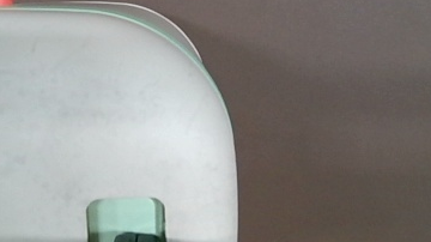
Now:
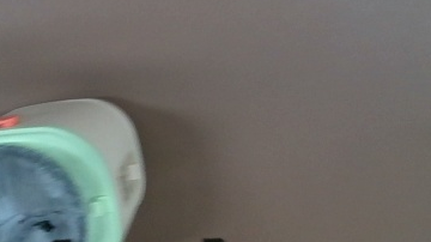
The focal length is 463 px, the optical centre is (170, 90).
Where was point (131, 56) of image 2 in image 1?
out of view
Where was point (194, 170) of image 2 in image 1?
[287, 154]
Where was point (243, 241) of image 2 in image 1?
out of view
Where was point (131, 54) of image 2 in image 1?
out of view
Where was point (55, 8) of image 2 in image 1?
out of view
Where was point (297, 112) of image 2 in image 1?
out of view
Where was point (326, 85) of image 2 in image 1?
out of view
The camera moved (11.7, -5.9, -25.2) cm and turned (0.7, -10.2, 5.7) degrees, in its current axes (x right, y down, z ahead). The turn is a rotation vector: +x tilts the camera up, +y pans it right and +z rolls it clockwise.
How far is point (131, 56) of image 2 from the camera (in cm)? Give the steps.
In image 1: out of view, so can't triangulate
Estimated depth ≈ 55.0 cm
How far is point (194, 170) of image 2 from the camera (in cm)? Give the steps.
In image 1: (287, 154)
Lens distortion: small
With the camera's turn undone = (287, 154) rotated by (-0.7, 10.2, -5.7) degrees = (387, 147)
Disparity in x = 387 - 194 = 193 px
Pixels from centre = 387 - 170 = 217 px
Depth = (focal length · move right - pixels from centre · move ahead) / disparity = (463 · 11.7 - 217 · (-25.2)) / 193 = (5417.1 - (-5468.4)) / 193 = 10885.5 / 193 = 56.4 cm
